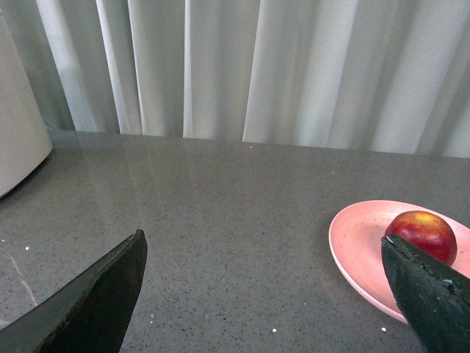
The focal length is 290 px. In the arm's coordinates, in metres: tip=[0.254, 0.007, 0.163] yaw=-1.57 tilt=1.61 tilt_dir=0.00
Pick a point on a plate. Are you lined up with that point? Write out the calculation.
Plate: pixel (358, 228)
Spot straight below the gripper: below the picture
Offset right in the picture ≈ 0.194 m
Offset up in the picture ≈ 0.296 m
Picture right, in the arm's axes = (cos(yaw), sin(yaw)) = (cos(-1.57), sin(-1.57)) = (0.001, -1.000)
Picture up, in the arm's axes = (-sin(yaw), cos(yaw)) = (1.000, 0.001)
Move = offset right * picture right + offset up * picture up = 0.194 * (0.001, -1.000) + 0.296 * (1.000, 0.001) = (0.296, -0.194) m
Goal = tip + move = (0.254, 0.007) + (0.296, -0.194) = (0.550, -0.187) m
Length of the move = sqrt(0.296^2 + (-0.194)^2) = 0.354 m
Lined up (within 0.02 m)? 0.354 >= 0.02, so no
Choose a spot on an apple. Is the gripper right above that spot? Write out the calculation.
Apple: pixel (423, 228)
Spot straight below the gripper: below the picture
Offset right in the picture ≈ 0.233 m
Offset up in the picture ≈ 0.215 m
Picture right, in the arm's axes = (cos(yaw), sin(yaw)) = (cos(-1.57), sin(-1.57)) = (0.001, -1.000)
Picture up, in the arm's axes = (-sin(yaw), cos(yaw)) = (1.000, 0.001)
Move = offset right * picture right + offset up * picture up = 0.233 * (0.001, -1.000) + 0.215 * (1.000, 0.001) = (0.215, -0.233) m
Goal = tip + move = (0.254, 0.007) + (0.215, -0.233) = (0.469, -0.226) m
Length of the move = sqrt(0.215^2 + (-0.233)^2) = 0.317 m
Lined up (within 0.02 m)? 0.317 >= 0.02, so no
